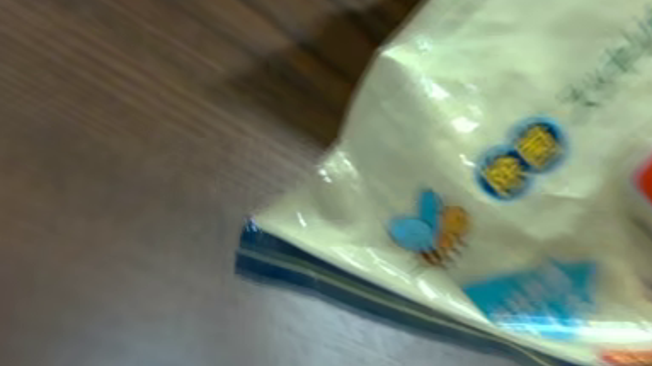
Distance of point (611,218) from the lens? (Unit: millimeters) 115
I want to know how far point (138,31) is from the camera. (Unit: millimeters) 125
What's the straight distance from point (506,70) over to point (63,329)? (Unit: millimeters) 148
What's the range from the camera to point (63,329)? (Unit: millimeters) 172
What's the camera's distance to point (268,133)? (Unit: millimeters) 140
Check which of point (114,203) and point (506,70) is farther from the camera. point (114,203)
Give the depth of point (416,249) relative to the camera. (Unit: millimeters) 120
